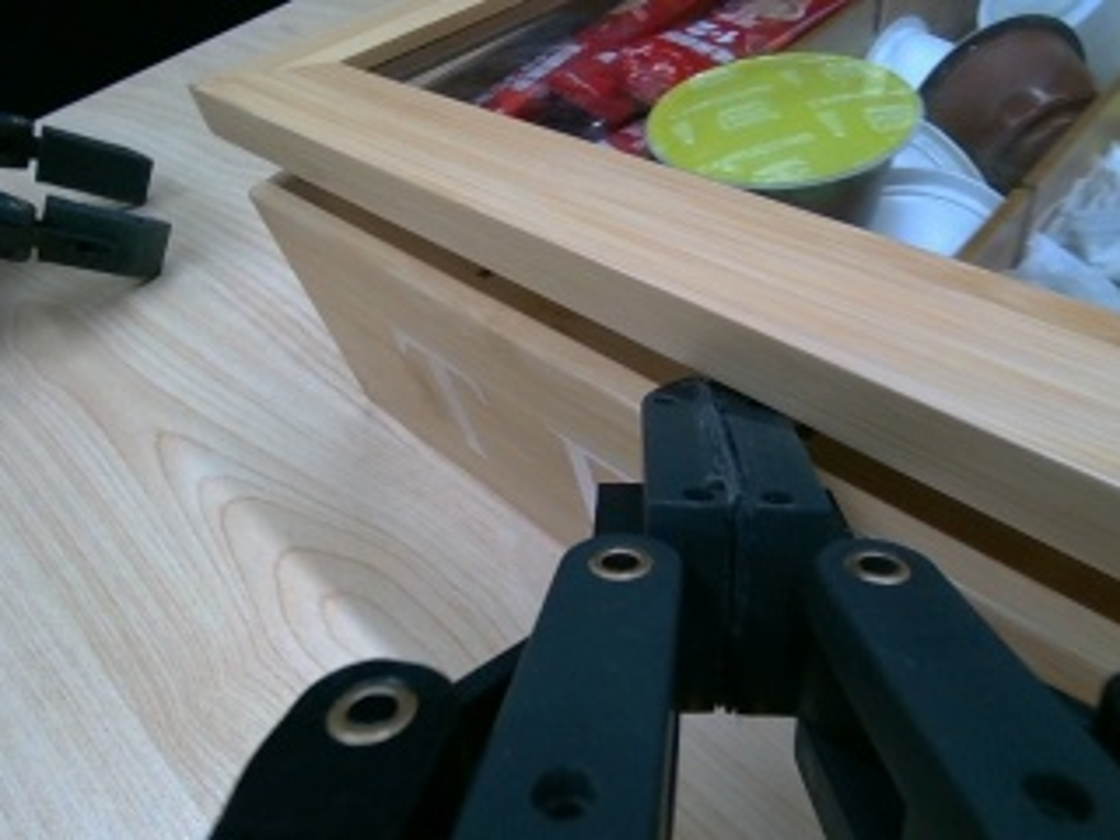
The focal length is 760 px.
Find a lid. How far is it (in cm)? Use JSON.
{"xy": [785, 120], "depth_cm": 14.0}
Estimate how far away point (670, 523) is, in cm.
7.9
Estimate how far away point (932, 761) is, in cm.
5.2
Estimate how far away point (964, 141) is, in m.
0.18
